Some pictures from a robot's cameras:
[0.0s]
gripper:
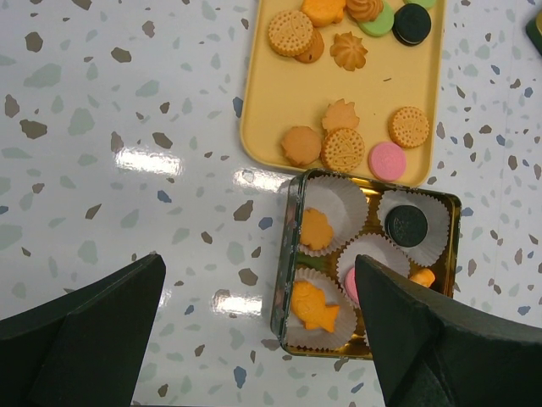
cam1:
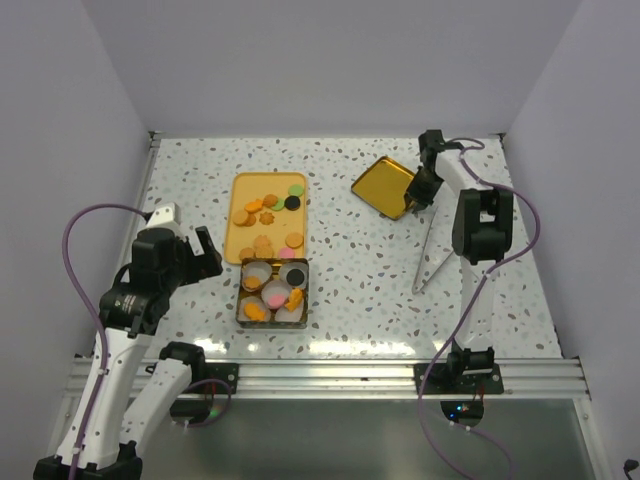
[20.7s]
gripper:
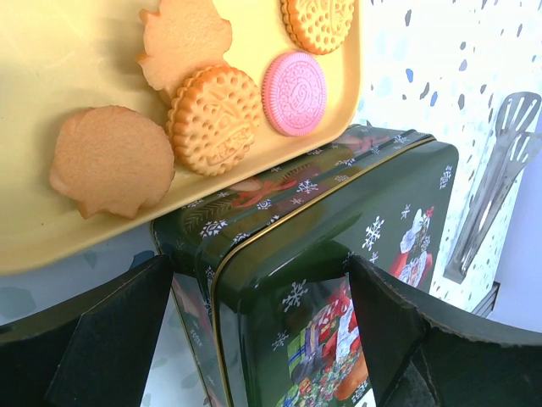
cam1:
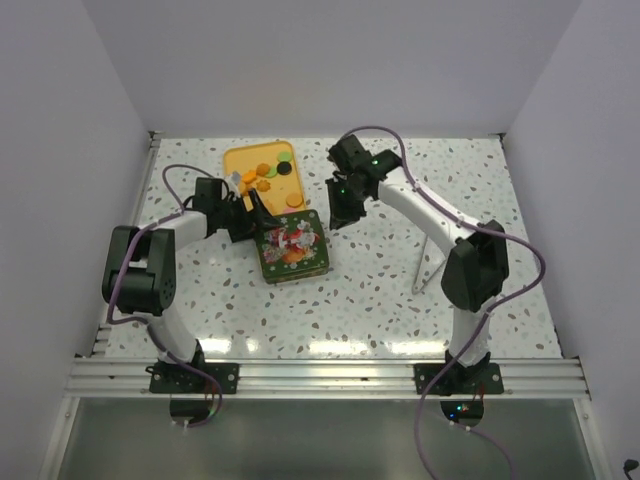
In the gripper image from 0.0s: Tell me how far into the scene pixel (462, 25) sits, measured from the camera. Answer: It's about 41.2 cm away.
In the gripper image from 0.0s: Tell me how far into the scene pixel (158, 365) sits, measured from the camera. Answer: About 31.3 cm from the camera.
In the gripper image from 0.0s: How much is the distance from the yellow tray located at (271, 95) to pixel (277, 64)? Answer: Estimated: 3.6 cm.
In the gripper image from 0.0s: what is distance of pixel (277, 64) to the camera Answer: Somewhere near 35.2 cm.
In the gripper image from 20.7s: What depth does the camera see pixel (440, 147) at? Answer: About 18.6 cm.
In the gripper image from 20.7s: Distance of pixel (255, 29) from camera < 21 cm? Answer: yes
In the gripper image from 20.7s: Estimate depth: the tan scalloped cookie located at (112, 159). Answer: It's 11.1 cm away.
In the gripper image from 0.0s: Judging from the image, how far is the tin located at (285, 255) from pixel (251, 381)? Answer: Estimated: 13.5 cm.
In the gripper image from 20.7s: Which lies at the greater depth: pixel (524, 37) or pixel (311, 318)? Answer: That would be pixel (524, 37).
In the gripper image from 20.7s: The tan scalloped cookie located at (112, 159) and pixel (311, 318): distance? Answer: Just about 9.7 cm.
